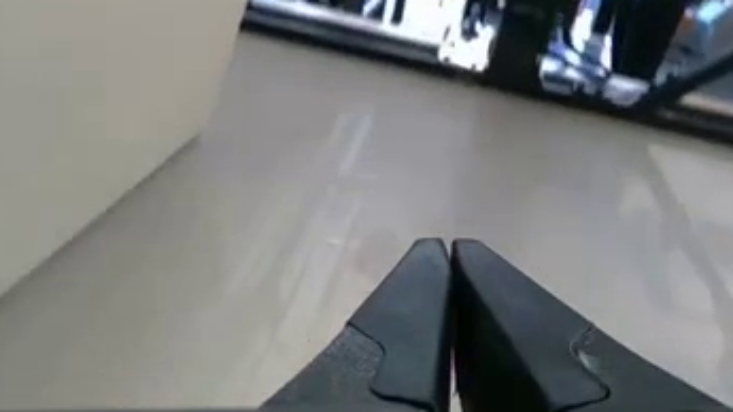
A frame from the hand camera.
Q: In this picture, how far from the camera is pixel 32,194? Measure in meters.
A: 0.297
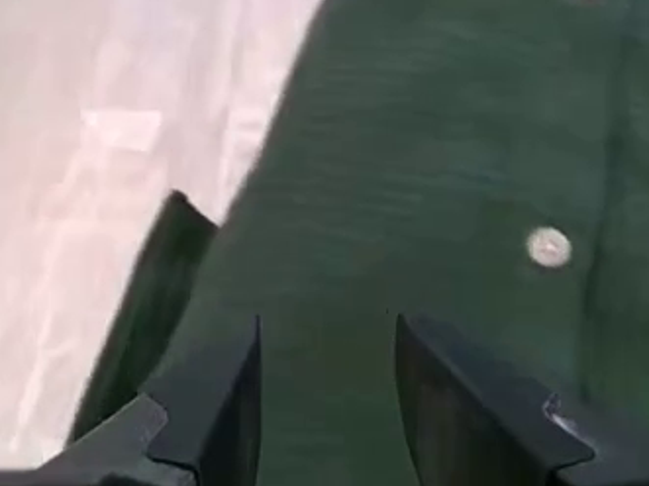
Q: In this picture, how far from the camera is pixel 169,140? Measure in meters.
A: 0.271
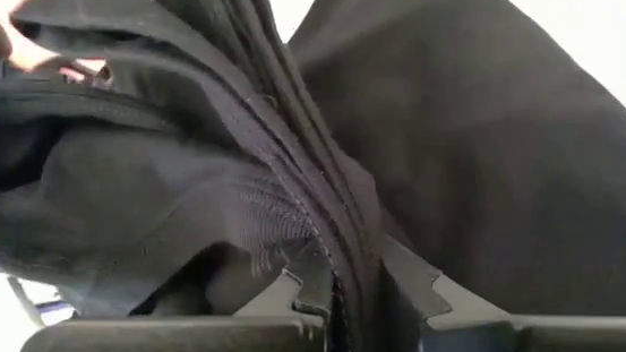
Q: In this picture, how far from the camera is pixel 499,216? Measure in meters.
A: 0.134
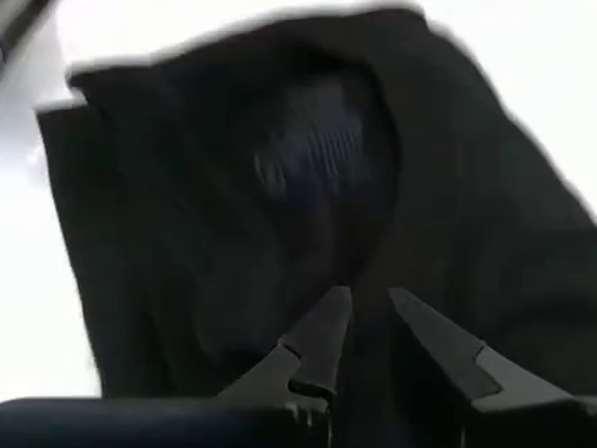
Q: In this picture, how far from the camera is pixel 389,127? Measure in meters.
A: 0.226
